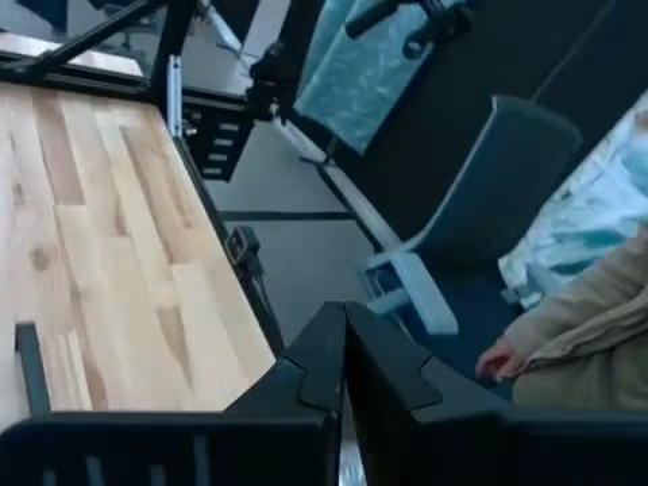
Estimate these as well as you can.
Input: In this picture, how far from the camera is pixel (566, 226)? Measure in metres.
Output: 1.8 m.
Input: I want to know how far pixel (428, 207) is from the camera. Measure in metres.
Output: 2.4 m.
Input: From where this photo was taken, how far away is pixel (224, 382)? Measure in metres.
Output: 0.5 m.
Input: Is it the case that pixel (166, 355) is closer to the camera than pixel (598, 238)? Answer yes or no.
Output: Yes.
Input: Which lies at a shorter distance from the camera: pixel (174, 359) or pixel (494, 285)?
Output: Pixel (174, 359).
